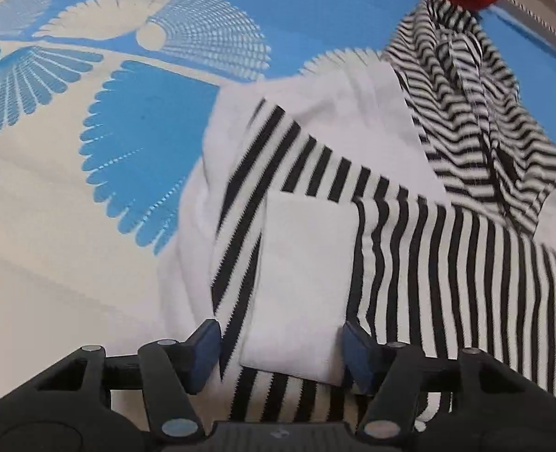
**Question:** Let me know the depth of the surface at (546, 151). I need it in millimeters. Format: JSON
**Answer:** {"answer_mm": 285}

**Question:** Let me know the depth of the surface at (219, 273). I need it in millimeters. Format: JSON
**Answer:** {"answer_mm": 181}

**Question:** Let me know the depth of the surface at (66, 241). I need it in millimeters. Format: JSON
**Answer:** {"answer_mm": 186}

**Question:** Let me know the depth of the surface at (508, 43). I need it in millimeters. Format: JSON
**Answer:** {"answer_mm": 498}

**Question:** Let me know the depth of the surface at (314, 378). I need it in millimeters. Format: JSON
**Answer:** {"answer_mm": 157}

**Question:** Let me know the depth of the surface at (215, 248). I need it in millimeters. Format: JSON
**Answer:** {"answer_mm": 187}

